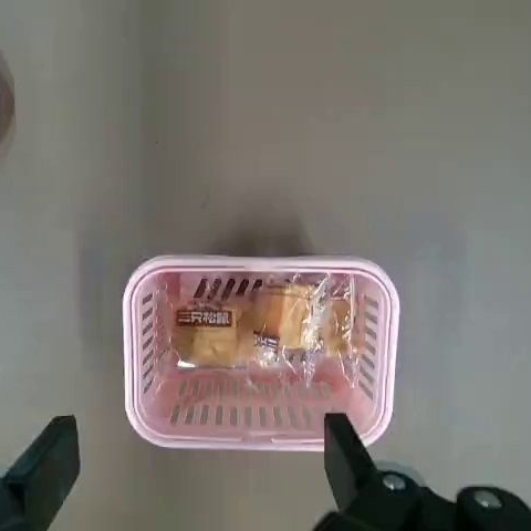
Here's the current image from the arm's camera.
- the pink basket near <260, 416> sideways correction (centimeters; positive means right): +4.5
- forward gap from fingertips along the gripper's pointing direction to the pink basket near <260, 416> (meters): 0.326
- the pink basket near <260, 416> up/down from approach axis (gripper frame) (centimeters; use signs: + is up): -15.8
